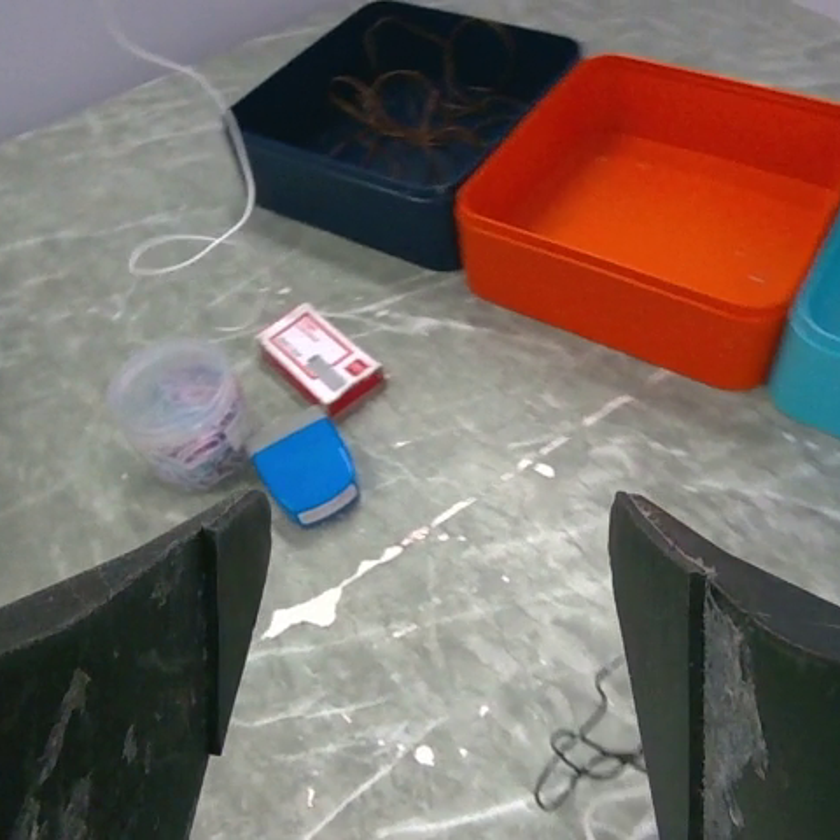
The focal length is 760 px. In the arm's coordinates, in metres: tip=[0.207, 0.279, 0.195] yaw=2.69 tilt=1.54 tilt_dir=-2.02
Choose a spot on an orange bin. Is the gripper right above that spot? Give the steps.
Orange bin: pixel (651, 200)
Going straight down, the gripper lands at: (489, 760)
Gap right in the picture ≈ 0.110 m
Gap up in the picture ≈ 0.332 m
Picture right, in the arm's axes = (cos(yaw), sin(yaw)) = (cos(2.69), sin(2.69)) = (-0.900, 0.436)
Picture up, in the arm's axes = (-sin(yaw), cos(yaw)) = (-0.436, -0.900)
Move = gap right × picture right + gap up × picture up = 0.110 × (-0.900, 0.436) + 0.332 × (-0.436, -0.900) = (-0.244, -0.251) m
New position = tip + move = (0.207, 0.279) + (-0.244, -0.251) = (-0.037, 0.028) m
Distance to move = √((-0.244)² + (-0.251)²) = 0.350 m
Lined up (within 0.02 m)? 0.350 ≥ 0.02, so no
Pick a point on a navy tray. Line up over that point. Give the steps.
Navy tray: pixel (363, 182)
Going straight down, the gripper lands at: (489, 760)
Gap right in the picture ≈ -0.066 m
Gap up in the picture ≈ 0.300 m
Picture right, in the arm's axes = (cos(yaw), sin(yaw)) = (cos(2.69), sin(2.69)) = (-0.900, 0.436)
Picture up, in the arm's axes = (-sin(yaw), cos(yaw)) = (-0.436, -0.900)
Move = gap right × picture right + gap up × picture up = -0.066 × (-0.900, 0.436) + 0.300 × (-0.436, -0.900) = (-0.071, -0.299) m
New position = tip + move = (0.207, 0.279) + (-0.071, -0.299) = (0.136, -0.020) m
Distance to move = √((-0.071)² + (-0.299)²) = 0.307 m
Already lined up (within 0.02 m)? 0.307 ≥ 0.02, so no
